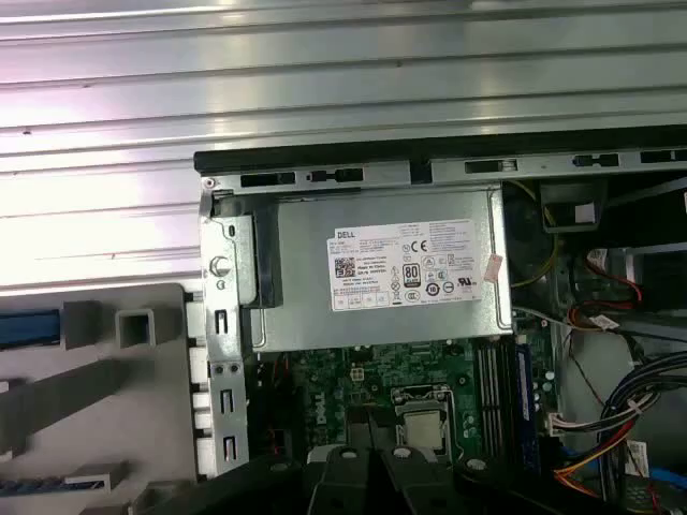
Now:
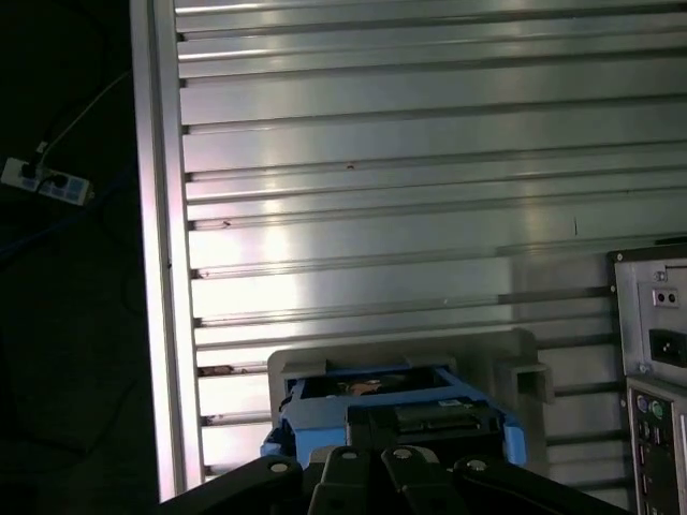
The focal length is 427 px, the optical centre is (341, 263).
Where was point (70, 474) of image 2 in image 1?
out of view
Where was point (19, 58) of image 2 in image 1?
out of view
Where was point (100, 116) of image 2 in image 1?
out of view
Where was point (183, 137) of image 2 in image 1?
out of view
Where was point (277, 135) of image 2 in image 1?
out of view
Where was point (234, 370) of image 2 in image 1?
out of view
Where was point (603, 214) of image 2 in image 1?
hidden
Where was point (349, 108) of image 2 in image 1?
[19, 78]
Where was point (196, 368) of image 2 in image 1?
out of view
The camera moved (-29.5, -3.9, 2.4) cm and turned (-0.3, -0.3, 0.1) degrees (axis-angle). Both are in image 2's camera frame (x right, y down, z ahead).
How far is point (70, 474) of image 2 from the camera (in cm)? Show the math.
In image 1: out of view, so can't triangulate
Depth: about 114.2 cm
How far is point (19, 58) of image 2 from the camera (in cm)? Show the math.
In image 1: out of view, so can't triangulate
Depth: about 118.0 cm
